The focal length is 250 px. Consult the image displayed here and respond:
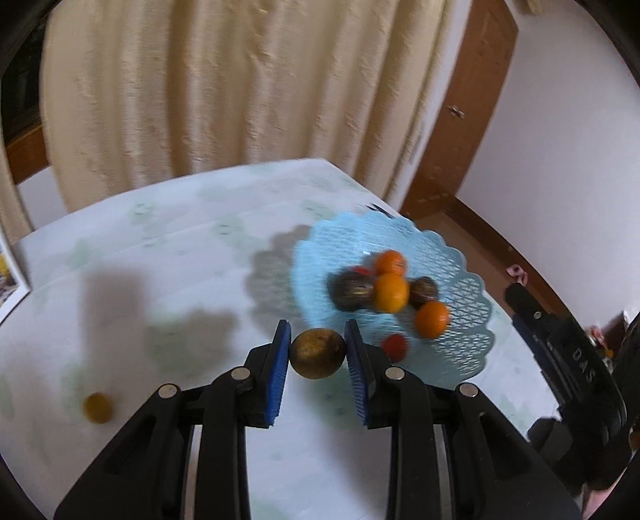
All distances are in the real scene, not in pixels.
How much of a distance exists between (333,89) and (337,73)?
0.052 metres

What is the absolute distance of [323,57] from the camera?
1.633 ft

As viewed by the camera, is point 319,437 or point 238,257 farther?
point 238,257

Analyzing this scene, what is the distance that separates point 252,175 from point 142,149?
0.867 feet

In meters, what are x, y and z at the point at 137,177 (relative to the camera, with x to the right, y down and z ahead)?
(-0.385, -0.185, 0.398)

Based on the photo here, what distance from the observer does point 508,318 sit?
11.13 inches

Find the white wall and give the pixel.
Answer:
(560, 132)

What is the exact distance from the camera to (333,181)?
1.459ft

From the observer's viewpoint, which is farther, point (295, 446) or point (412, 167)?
point (412, 167)

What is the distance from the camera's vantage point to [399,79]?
0.615 m

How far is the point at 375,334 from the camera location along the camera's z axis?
23.2cm

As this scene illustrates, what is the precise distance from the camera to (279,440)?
151 millimetres

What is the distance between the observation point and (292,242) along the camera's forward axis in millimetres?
306

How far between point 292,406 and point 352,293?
114mm

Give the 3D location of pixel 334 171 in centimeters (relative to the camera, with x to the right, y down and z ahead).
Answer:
(3.5, -18.8, 47.7)

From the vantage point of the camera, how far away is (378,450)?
0.506 feet

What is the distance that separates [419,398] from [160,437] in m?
0.074

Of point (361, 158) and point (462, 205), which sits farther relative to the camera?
point (462, 205)
